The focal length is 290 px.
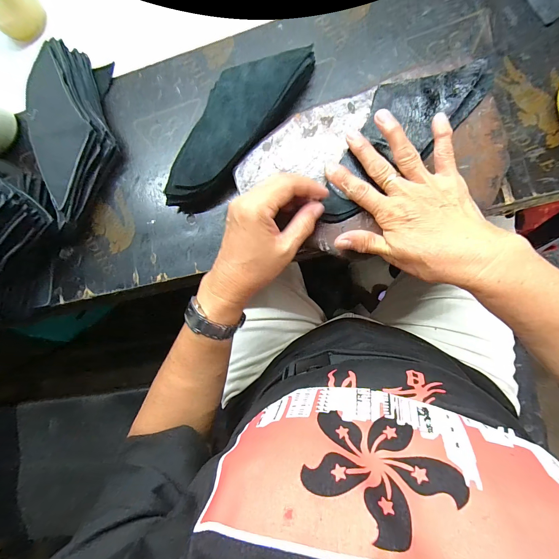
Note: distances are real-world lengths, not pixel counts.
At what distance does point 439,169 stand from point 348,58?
0.576 ft

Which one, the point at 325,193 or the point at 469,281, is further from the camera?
the point at 325,193

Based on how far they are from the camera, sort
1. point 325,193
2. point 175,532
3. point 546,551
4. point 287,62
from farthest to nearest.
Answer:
1. point 287,62
2. point 325,193
3. point 175,532
4. point 546,551

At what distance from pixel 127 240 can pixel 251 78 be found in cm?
23.2

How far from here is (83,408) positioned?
604 millimetres

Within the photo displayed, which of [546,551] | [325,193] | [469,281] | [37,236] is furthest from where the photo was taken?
[37,236]

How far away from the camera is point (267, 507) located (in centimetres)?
16.5

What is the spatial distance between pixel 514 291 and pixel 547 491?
12.5cm

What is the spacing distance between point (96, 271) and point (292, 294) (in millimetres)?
264

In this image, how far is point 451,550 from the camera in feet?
0.46

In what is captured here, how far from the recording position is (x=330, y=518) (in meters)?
0.16

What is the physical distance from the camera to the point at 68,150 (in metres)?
0.34

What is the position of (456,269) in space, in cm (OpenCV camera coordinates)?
(14.3, -0.8, 23.2)

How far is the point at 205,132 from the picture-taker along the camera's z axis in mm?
306

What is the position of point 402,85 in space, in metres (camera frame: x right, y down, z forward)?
(0.125, -0.196, 0.290)

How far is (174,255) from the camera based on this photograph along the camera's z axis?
0.34 meters

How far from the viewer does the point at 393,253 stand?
0.26m

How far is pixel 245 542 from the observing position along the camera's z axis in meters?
0.15

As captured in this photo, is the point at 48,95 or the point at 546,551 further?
the point at 48,95

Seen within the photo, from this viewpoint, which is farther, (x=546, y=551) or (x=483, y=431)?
(x=483, y=431)

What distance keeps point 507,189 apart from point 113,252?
0.45 metres

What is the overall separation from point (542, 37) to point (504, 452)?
15.82 inches

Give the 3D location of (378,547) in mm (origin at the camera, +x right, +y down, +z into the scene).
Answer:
(49, 133, 143)
